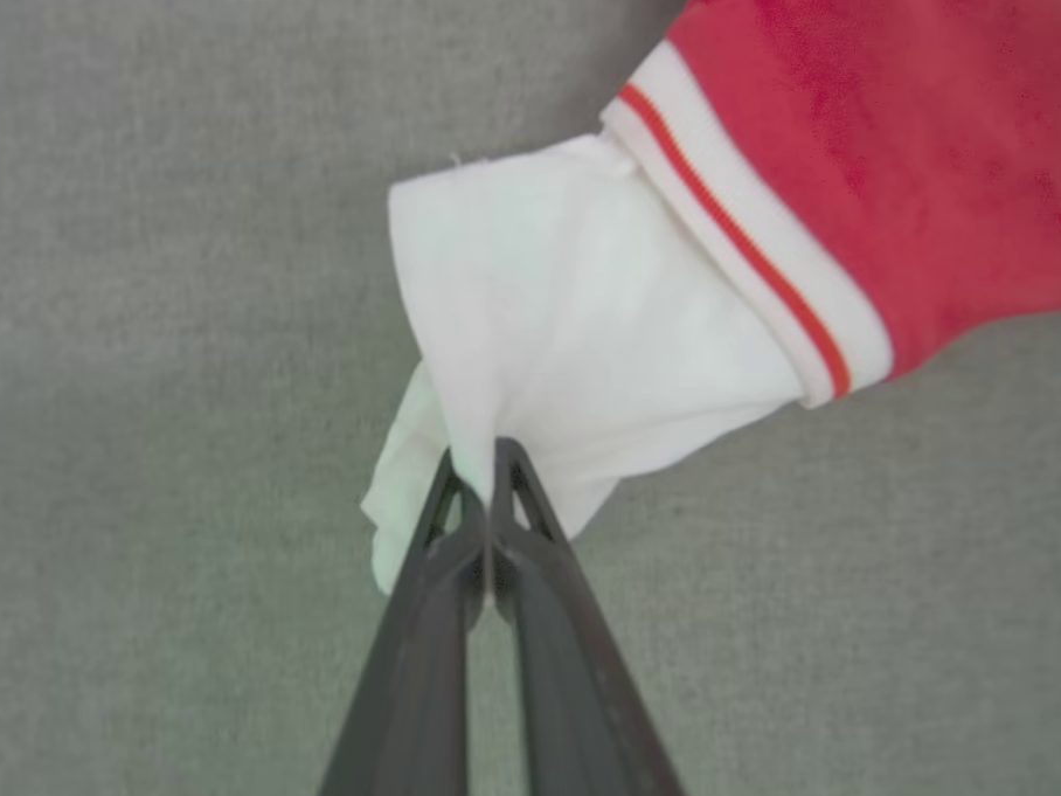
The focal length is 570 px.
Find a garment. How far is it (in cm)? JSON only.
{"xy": [926, 135], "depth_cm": 12.3}
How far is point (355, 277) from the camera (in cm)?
14.0
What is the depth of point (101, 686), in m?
0.142
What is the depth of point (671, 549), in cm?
14.1
